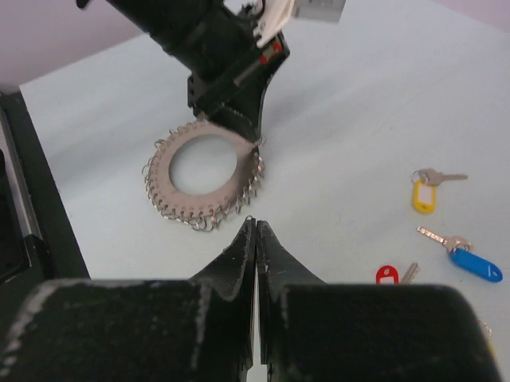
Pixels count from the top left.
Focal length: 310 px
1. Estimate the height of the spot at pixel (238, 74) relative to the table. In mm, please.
144 millimetres.
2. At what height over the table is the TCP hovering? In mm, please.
172 millimetres.
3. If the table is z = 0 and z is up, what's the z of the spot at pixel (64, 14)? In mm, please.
55 millimetres.
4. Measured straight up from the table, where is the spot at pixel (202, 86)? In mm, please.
133 millimetres.
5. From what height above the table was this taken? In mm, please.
306 millimetres.
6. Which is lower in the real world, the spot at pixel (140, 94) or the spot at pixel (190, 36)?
The spot at pixel (140, 94).
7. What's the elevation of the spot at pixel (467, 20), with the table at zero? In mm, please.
0 millimetres.
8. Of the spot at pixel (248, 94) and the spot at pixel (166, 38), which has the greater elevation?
The spot at pixel (166, 38).
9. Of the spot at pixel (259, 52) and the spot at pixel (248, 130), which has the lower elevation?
The spot at pixel (248, 130).
